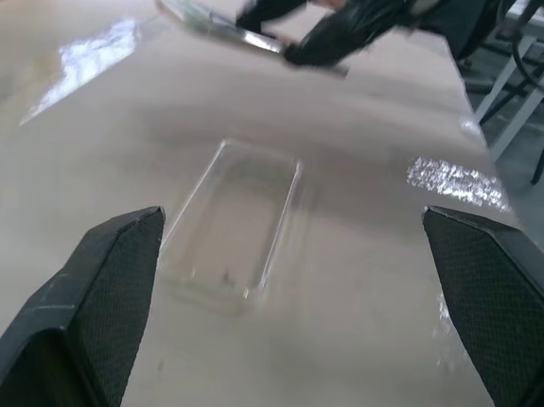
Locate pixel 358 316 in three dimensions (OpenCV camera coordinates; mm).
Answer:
(37, 50, 164)

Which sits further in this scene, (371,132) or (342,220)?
(371,132)

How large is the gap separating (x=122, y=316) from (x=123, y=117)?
0.684 feet

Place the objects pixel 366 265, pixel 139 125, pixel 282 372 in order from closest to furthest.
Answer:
pixel 282 372, pixel 366 265, pixel 139 125

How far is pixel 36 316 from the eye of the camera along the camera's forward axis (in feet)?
0.18

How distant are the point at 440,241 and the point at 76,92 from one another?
0.27m

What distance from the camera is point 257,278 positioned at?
0.17 m

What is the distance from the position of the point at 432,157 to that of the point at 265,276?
17.8 centimetres

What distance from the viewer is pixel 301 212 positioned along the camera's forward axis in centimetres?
20.8

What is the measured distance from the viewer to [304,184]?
0.23 metres

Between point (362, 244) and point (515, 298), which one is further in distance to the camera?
point (362, 244)

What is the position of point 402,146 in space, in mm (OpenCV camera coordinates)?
(98, -43, 283)

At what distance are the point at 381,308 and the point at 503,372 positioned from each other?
0.10 metres

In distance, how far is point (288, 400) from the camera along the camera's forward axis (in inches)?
5.11

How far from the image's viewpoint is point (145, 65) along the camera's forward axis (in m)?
0.31

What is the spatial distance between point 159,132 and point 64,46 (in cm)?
16.3

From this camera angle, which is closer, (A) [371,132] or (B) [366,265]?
(B) [366,265]

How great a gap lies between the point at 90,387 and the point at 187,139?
7.66 inches

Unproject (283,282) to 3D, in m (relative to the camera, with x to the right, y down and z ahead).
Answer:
(0.005, 0.036, 0.171)

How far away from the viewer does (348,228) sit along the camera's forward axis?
205 millimetres

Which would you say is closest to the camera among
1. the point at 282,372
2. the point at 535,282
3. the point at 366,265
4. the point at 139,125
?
the point at 535,282

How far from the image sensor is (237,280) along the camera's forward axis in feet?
0.55

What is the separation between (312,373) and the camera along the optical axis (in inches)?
5.52
